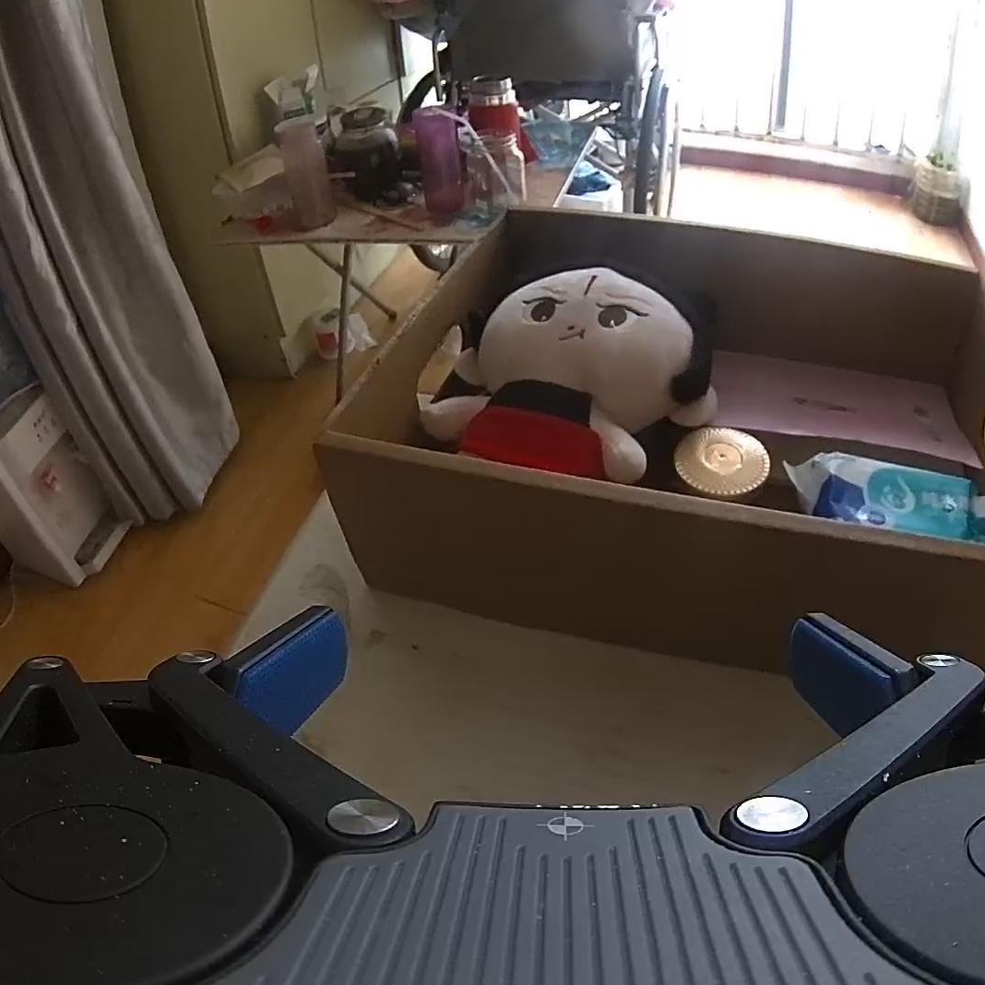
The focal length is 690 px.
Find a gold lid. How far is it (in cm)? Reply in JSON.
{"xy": [722, 465], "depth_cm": 40.0}
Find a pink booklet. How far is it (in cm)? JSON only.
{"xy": [763, 394], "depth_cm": 48.3}
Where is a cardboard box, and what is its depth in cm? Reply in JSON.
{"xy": [676, 573], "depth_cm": 31.0}
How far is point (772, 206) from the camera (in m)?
2.135
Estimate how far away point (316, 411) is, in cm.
143.3
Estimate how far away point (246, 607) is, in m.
1.072
